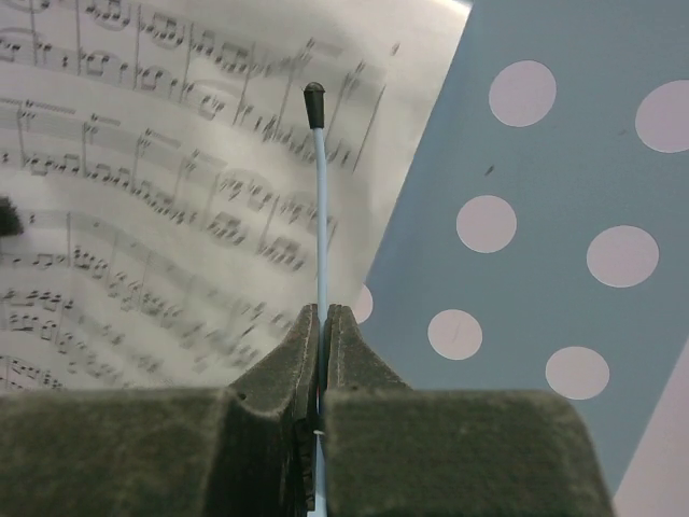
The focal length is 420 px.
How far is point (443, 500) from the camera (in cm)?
2.8
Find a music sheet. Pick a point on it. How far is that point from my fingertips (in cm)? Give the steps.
Where the fingertips would meet: pixel (331, 317), depth ≈ 14.9 cm
Music sheet: pixel (158, 169), depth ≈ 16.2 cm
Ahead = object depth − fingertip depth = 16.2 − 14.9 = 1.3 cm
Right of the fingertips ≈ -6.7 cm
Down from the fingertips ≈ -5.5 cm
Distance = √(ahead² + right² + down²) = √(1.3² + (-6.7)² + (-5.5)²) = 8.8 cm
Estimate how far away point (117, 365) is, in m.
0.18
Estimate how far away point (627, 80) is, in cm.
12.7
